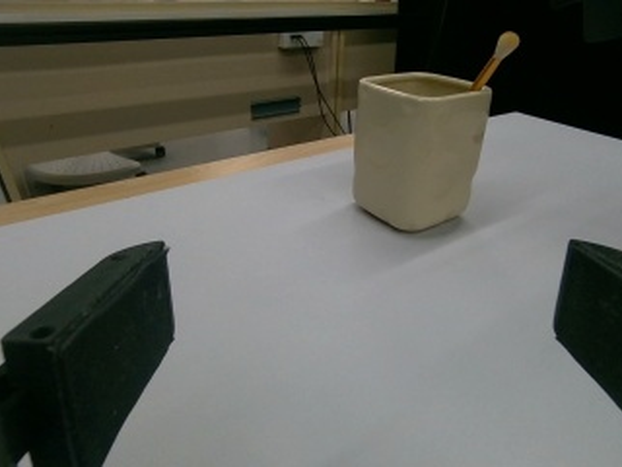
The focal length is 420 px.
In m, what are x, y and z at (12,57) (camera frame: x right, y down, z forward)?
(-0.782, -0.461, 1.108)

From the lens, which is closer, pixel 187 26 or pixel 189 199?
pixel 189 199

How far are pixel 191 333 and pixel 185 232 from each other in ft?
0.382

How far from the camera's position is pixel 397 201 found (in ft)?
1.059

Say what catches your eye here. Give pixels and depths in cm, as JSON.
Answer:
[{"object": "cream cup", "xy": [416, 148], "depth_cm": 29.5}]

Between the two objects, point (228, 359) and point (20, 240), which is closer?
point (228, 359)

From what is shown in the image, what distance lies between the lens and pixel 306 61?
1.549m

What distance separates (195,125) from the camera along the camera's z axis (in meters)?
1.463

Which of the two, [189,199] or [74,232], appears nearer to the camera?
[74,232]

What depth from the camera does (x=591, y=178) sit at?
17.28 inches

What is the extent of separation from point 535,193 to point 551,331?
0.675ft

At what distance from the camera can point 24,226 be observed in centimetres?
34.1

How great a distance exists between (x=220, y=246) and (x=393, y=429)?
0.186m

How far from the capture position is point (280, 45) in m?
1.474

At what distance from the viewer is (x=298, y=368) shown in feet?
0.719

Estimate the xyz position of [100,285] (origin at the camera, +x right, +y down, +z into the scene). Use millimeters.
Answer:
(-38, 9, 77)

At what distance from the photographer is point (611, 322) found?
0.077 meters

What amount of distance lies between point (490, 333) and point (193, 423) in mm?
168
